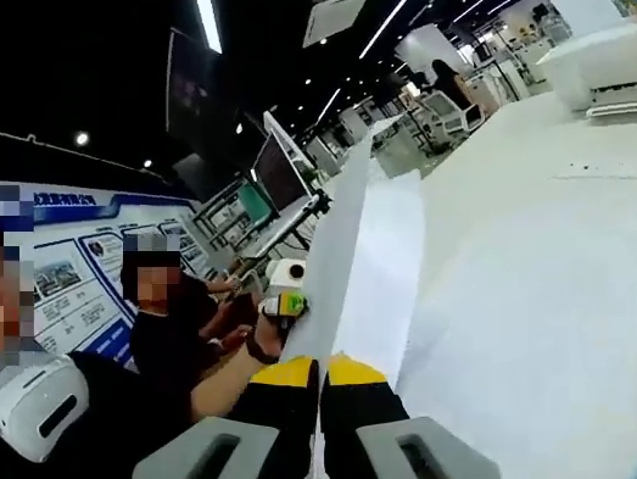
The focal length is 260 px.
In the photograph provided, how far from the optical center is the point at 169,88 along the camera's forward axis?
2.306 ft

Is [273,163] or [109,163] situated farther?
[109,163]

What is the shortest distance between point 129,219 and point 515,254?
3.352 m

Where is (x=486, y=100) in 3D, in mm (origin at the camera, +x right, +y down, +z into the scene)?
(2120, -1753, 2361)

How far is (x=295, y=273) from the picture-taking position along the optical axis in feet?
1.279

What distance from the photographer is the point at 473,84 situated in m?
2.366

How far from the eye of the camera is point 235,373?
0.389 m

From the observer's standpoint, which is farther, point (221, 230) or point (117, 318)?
point (221, 230)

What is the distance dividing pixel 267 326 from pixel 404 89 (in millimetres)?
4966

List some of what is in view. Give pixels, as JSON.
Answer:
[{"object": "papers", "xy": [369, 262]}, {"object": "table", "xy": [535, 312]}]

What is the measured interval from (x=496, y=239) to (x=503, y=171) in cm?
21.7

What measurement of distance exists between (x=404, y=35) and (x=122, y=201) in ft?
20.726

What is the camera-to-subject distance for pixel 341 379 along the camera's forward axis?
0.088 metres

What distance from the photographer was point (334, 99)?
4699 mm

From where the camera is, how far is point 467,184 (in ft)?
1.532

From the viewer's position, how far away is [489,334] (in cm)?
18.8

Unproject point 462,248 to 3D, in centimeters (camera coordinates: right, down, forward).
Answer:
(20.6, 1.2, 32.6)

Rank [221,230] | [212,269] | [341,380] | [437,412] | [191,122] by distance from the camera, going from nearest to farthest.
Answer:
[341,380], [437,412], [191,122], [212,269], [221,230]
